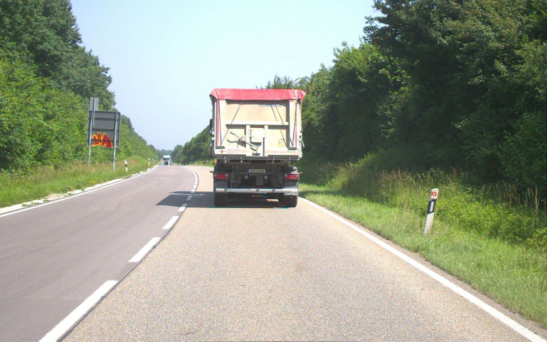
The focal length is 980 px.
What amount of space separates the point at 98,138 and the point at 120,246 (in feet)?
178

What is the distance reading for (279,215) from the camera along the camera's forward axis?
2427 cm

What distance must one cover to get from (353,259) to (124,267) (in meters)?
3.40

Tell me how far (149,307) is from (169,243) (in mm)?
6928

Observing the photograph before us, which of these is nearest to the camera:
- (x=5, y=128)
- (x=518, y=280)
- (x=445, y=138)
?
(x=518, y=280)

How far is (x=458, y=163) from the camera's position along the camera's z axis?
1369 inches

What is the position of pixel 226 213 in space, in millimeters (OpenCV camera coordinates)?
(-1133, 1151, 24536)

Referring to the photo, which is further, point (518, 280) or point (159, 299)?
point (518, 280)

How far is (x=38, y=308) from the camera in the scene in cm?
957

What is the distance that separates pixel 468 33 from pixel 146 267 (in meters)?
20.2

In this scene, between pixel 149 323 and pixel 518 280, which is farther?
pixel 518 280

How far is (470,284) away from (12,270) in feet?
18.7

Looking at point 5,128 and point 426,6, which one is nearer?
point 426,6

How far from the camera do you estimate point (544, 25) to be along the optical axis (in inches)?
1176

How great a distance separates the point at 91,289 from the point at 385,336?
13.2 ft

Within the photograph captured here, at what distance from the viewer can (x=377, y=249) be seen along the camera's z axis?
15.9 metres

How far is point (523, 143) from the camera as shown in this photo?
89.5 feet

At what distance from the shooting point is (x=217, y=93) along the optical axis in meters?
26.9

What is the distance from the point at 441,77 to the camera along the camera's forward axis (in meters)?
33.9

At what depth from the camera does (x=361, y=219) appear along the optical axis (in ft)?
75.4

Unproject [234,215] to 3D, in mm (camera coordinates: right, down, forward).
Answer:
(-929, 1172, 24174)

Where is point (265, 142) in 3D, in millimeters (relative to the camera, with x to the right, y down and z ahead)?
(-182, -664, 26629)

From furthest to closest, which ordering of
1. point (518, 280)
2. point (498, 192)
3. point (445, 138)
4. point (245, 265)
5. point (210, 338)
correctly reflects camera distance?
1. point (445, 138)
2. point (498, 192)
3. point (245, 265)
4. point (518, 280)
5. point (210, 338)
